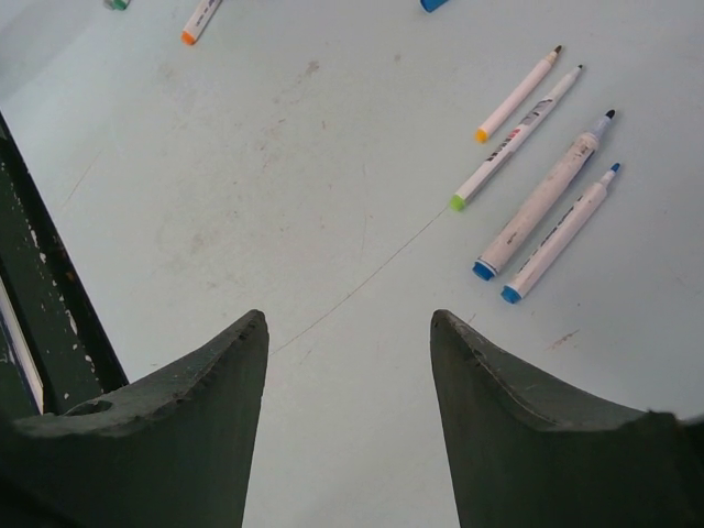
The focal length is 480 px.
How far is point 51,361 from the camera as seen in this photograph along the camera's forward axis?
1.272 feet

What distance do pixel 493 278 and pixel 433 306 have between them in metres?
0.042

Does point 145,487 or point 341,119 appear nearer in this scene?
point 145,487

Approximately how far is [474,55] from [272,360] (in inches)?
10.56

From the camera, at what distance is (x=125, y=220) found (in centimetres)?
40.6

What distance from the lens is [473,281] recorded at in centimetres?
31.1

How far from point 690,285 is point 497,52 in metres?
0.204

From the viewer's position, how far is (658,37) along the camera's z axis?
0.317 meters

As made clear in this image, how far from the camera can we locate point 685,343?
10.59 inches

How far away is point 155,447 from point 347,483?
10.37 inches

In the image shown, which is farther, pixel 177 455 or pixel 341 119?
pixel 341 119

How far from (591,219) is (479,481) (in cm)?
25.1

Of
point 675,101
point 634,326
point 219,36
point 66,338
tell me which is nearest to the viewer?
point 634,326

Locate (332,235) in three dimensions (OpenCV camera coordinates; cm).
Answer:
(-1.4, -2.1, 34.7)

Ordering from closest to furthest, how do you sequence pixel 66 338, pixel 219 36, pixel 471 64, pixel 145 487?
pixel 145 487 → pixel 471 64 → pixel 66 338 → pixel 219 36

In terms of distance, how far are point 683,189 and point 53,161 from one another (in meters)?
0.518

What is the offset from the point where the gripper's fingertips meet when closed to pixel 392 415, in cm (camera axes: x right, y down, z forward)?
(2.7, 7.9, 15.5)

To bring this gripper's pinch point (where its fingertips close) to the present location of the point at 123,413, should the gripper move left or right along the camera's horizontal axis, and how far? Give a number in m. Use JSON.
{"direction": "left", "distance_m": 0.034}

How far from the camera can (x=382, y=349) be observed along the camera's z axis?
31.7 cm

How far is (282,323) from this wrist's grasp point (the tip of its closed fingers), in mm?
200

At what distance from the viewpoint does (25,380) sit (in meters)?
0.388

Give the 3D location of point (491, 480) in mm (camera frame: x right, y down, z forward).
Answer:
(25, 39, 85)

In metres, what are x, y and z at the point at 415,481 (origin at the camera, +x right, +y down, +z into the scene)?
(0.039, 0.134, 0.291)

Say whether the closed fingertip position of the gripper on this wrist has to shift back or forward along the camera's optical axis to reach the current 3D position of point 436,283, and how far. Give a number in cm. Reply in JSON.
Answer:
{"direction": "forward", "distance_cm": 16.9}

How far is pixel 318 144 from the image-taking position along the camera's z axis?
37.0cm

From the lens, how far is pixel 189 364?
0.330ft

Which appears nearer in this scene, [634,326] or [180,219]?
[634,326]
